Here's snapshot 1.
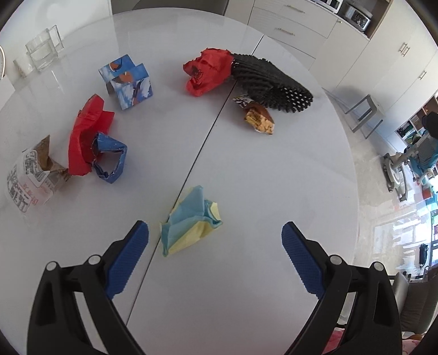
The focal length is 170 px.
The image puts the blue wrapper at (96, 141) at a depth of 5.2 inches.
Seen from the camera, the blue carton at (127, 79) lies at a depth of 6.7 inches.
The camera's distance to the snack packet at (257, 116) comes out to 7.5 inches.
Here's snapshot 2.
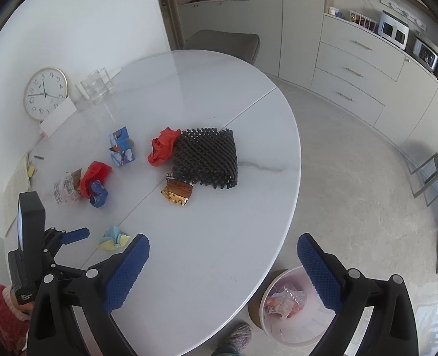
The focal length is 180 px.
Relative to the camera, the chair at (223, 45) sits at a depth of 25.0 inches.
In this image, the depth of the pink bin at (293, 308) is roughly 20.0 inches.
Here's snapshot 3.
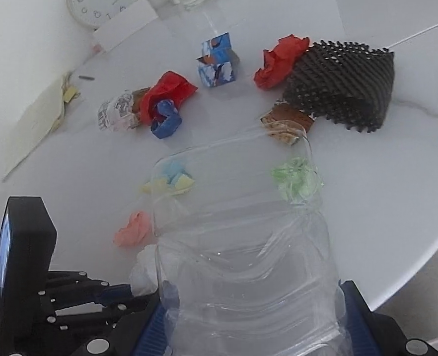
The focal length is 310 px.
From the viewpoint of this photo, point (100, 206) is 16.1 inches away.
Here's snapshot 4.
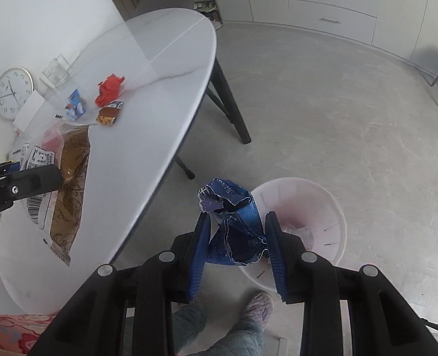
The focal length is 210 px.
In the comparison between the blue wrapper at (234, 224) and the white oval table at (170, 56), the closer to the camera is the blue wrapper.
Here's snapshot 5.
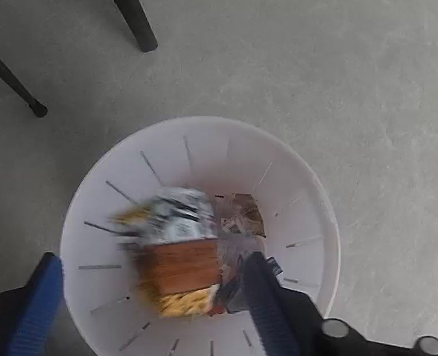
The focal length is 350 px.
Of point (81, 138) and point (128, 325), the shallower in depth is point (128, 325).
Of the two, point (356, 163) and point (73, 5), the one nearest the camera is point (356, 163).
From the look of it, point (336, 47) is 37.8 inches from the camera.
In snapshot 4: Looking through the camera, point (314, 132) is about 41.5 inches away.
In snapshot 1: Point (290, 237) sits 3.9 inches from the camera.
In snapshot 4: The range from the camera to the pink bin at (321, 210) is 18.2 inches.
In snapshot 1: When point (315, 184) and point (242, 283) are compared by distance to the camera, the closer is point (242, 283).
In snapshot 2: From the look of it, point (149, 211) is 11.7 inches from the camera.
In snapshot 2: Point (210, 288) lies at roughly 8.8 inches from the camera.
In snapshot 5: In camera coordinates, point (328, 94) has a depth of 36.3 inches.
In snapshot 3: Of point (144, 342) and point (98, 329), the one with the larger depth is point (98, 329).
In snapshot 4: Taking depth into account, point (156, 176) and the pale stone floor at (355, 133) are 44.5 inches apart.
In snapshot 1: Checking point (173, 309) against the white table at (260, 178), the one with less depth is point (173, 309).
